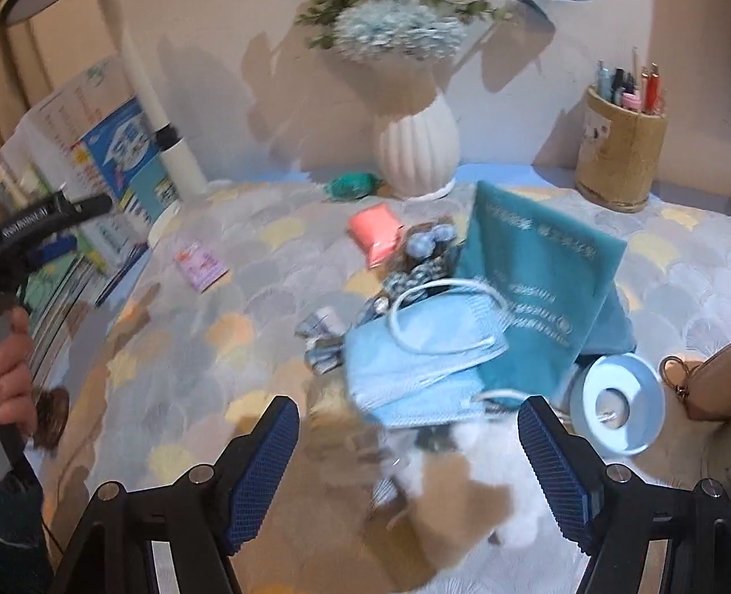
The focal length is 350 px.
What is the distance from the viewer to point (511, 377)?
0.201 m

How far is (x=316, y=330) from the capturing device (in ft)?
0.934

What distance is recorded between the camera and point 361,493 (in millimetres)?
197

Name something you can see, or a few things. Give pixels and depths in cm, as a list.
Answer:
- blue tape roll (619, 407): 18.4 cm
- pink pack (376, 232): 31.4 cm
- pen holder (619, 154): 25.8 cm
- blurred brown-and-white plush toy (459, 481): 16.2 cm
- purple pack (201, 263): 36.0 cm
- light blue face mask (430, 355): 18.2 cm

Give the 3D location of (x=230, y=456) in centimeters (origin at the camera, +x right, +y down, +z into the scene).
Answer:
(-3.6, 4.1, 8.1)

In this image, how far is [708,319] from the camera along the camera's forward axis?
0.195 meters

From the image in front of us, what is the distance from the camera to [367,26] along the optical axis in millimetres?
224

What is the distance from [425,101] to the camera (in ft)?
0.961

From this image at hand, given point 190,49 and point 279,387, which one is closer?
point 279,387

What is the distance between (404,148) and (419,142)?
0.051 ft

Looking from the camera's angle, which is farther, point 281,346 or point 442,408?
point 281,346

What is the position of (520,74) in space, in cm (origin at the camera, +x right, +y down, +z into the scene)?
(16.2, -24.8, 30.5)

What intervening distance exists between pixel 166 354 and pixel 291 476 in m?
0.188

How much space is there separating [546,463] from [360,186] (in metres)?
0.344

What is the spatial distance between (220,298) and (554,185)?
0.388 metres

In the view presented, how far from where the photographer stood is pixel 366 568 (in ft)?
0.541

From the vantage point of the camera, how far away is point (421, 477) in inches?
6.73

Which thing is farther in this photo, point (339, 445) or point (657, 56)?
point (657, 56)
